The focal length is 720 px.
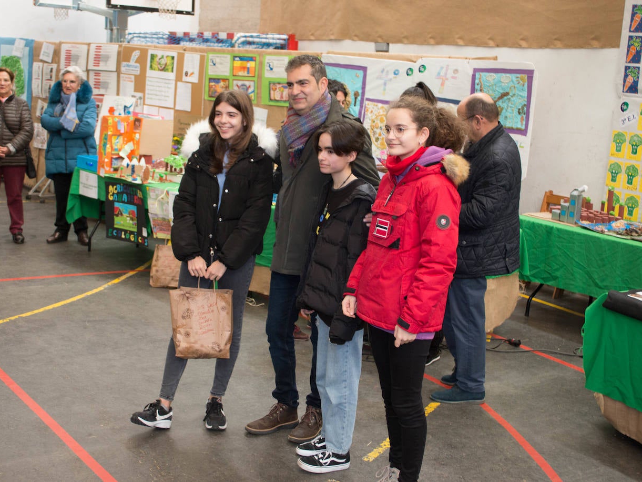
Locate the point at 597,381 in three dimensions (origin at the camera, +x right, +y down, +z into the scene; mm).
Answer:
(1540, 782, 4054)

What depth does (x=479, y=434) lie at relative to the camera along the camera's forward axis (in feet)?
13.2

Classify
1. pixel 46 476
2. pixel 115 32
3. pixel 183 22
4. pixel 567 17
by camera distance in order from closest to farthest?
1. pixel 46 476
2. pixel 567 17
3. pixel 115 32
4. pixel 183 22

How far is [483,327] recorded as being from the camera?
4393 mm

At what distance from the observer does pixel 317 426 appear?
3.74 m

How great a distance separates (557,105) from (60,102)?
204 inches

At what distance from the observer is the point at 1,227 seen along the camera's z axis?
27.4 feet

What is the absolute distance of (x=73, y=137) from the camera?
25.3 ft

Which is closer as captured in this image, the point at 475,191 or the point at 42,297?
the point at 475,191

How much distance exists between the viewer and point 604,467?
3727 millimetres

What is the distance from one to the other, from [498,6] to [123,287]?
190 inches

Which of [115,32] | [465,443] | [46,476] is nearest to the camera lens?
[46,476]

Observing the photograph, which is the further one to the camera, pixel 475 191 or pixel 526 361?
pixel 526 361

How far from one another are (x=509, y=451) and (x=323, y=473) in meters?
1.06

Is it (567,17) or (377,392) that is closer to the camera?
(377,392)

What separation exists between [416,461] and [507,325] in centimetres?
334

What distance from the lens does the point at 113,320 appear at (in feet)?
18.1

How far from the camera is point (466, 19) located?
8.05 meters

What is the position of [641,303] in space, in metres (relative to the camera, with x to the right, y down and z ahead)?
(1.67, 0.33, 3.80)

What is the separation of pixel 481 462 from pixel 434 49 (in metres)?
5.91

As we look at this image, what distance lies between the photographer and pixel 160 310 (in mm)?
5846

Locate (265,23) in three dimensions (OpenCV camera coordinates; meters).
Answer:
(-0.88, -3.43, 11.42)

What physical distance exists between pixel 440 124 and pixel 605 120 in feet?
14.3
